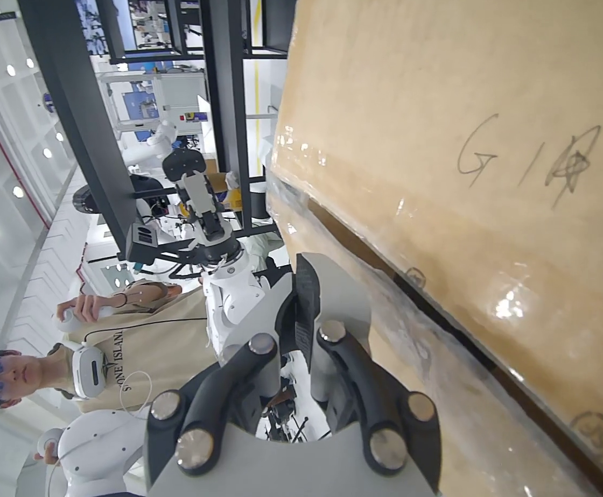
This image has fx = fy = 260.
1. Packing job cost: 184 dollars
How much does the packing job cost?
184 dollars
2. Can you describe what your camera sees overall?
A brown cardboard surface with clear tape and handwritten marks fills the right side, with my gripper in front of it. The view is turned sideways, and on the left a person in a beige shirt stands near a robot arm. Behind them are dark metal frames and a bright, lab-like room.
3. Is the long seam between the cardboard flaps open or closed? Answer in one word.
Open
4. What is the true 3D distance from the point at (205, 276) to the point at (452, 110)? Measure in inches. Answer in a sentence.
The straight-line distance between the point at (205, 276) and the point at (452, 110) is 15.9 inches.
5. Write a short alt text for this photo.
A robot gripper beside taped brown cardboard, with a person and a robot arm in a workshop behind it.
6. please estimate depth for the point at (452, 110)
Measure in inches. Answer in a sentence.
Measured from the camera, the point at (452, 110) is 3.3 inches away.
